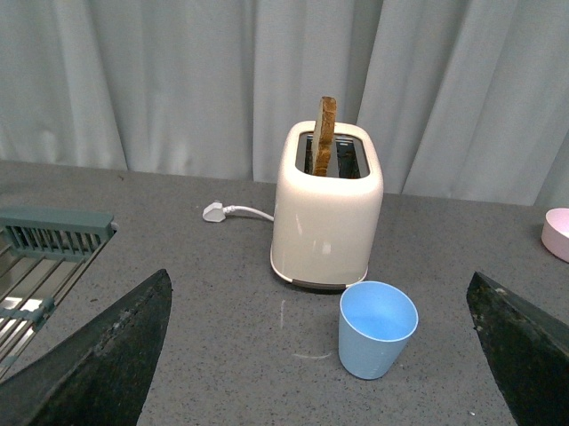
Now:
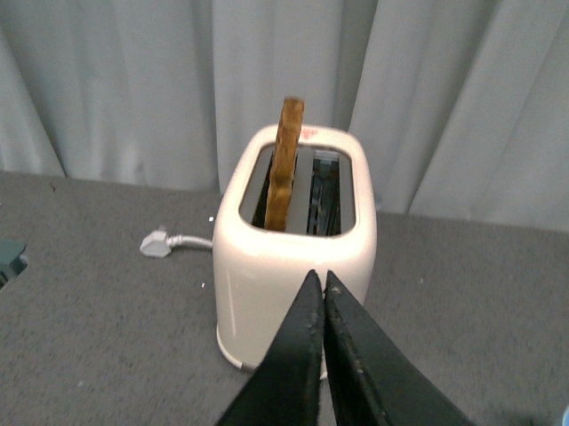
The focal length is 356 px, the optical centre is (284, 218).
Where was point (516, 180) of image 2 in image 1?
[483, 164]
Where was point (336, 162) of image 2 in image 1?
[351, 144]
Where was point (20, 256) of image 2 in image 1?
[111, 222]
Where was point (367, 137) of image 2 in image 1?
[370, 131]
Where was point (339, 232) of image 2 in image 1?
[360, 177]
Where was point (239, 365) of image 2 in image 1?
[290, 280]
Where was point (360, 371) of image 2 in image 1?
on the gripper
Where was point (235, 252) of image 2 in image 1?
[295, 190]
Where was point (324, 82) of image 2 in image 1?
[337, 91]
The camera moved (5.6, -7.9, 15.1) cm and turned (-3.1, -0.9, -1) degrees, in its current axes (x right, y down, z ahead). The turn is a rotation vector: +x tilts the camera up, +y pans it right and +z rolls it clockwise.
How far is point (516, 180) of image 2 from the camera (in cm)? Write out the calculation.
Same point in image 1: (483, 164)
Lens distortion: small
Corrected for the turn = (483, 164) rotated by (3.1, 0.9, 1) degrees = (493, 147)
Disparity in y = 147 - 180 = -33 px
Pixels from centre = 147 - 218 = -71 px
Depth = (focal length * move down - pixels from centre * move ahead) / disparity = (356 * (-7.9) - (-71) * 15.1) / (-33) = (-2812.4 - (-1072.1)) / (-33) = -1740.3 / (-33) = 52.7 cm
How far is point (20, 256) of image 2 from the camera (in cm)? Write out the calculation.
Same point in image 1: (111, 222)
Lens distortion: small
Corrected for the turn = (111, 222) rotated by (3.1, 0.9, 1) degrees = (118, 200)
Disparity in x = 118 - 20 = 98 px
Pixels from centre = 118 - 284 = -166 px
Depth = (focal length * move right - pixels from centre * move ahead) / disparity = (356 * 5.6 - (-166) * 15.1) / 98 = (1993.6 - (-2506.6)) / 98 = 4500.2 / 98 = 45.9 cm
